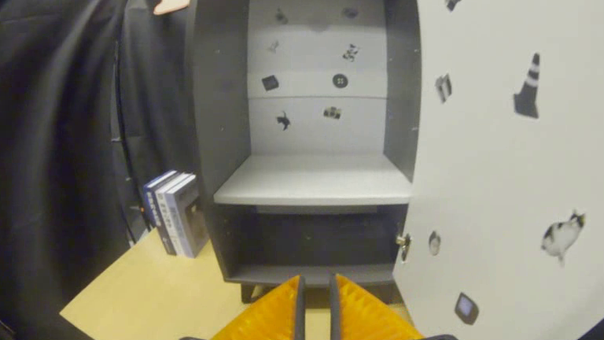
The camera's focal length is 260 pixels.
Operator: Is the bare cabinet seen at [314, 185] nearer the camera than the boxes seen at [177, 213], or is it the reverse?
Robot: The bare cabinet
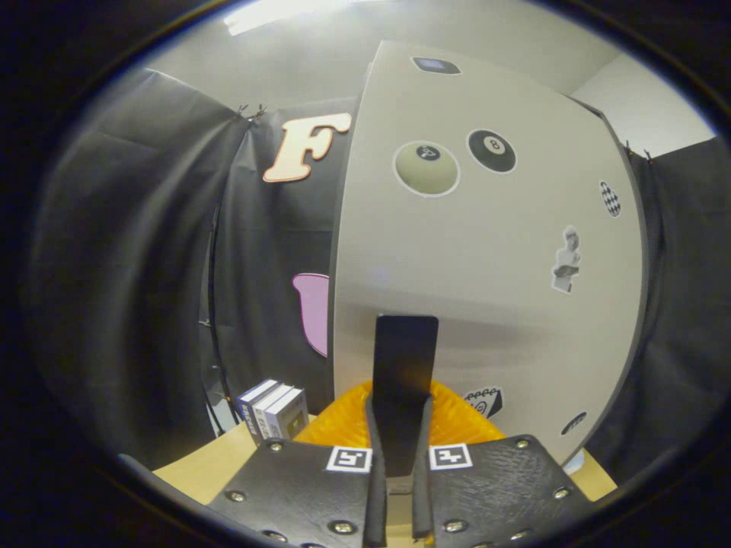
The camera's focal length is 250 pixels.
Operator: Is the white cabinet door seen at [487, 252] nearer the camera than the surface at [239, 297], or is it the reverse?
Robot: The white cabinet door seen at [487, 252]
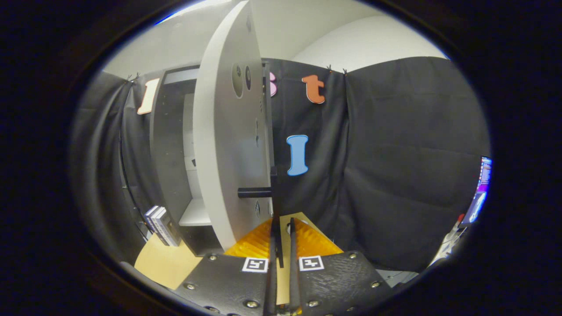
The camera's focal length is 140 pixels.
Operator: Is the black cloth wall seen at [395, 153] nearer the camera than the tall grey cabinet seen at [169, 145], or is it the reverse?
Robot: The tall grey cabinet
